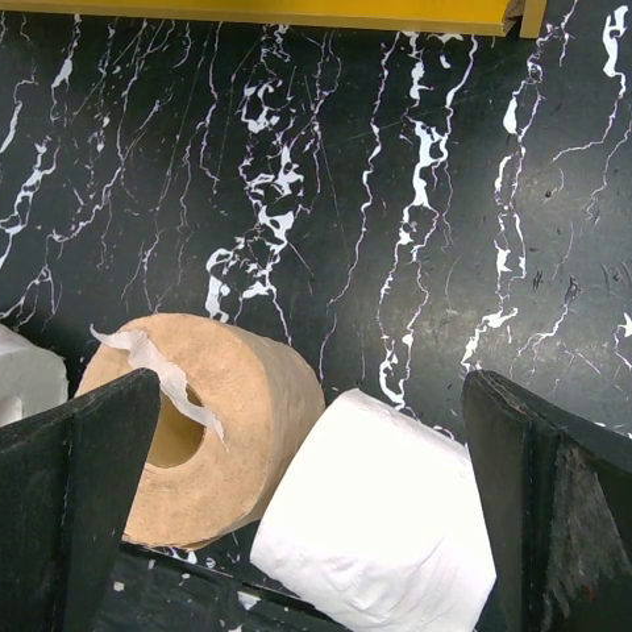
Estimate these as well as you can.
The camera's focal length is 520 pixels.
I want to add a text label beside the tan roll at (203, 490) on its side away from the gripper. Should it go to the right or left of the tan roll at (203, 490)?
left
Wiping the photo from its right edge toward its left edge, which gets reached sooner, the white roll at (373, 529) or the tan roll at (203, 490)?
the white roll
